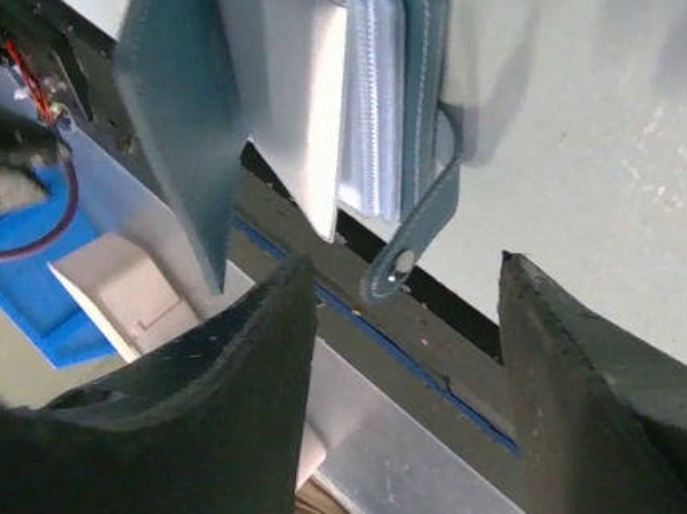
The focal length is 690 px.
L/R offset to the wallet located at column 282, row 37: Left 3 centimetres
